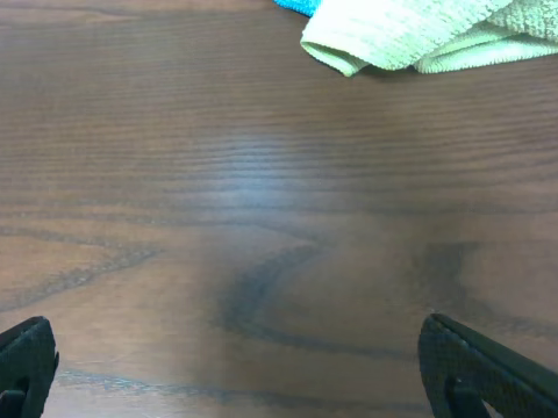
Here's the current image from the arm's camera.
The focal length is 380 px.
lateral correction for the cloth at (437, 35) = right
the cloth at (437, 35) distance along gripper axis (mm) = 161
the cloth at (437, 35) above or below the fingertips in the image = above
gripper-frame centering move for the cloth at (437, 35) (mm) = 115 right, 72 up
